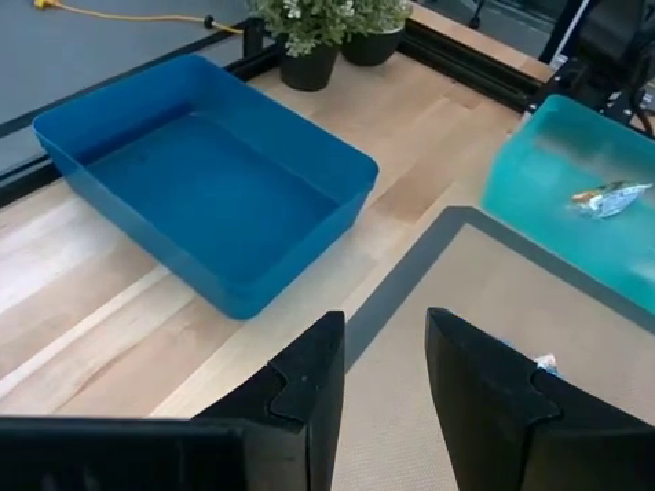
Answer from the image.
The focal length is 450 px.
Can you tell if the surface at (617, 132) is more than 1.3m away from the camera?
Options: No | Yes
No
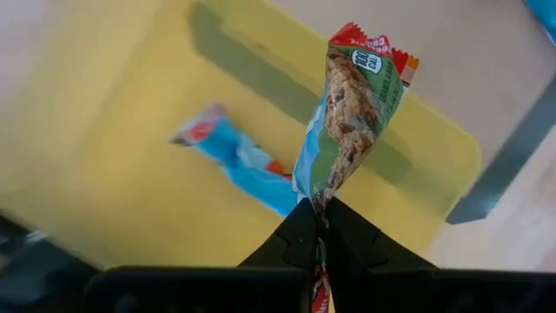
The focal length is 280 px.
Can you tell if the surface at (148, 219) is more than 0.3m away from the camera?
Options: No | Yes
No
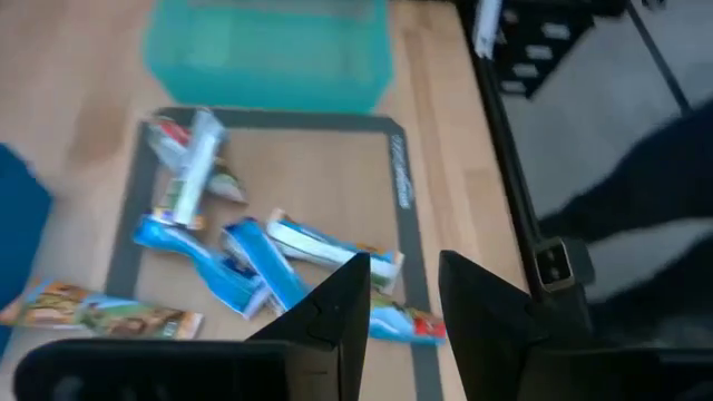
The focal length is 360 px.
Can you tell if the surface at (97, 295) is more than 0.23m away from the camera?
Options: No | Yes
Yes
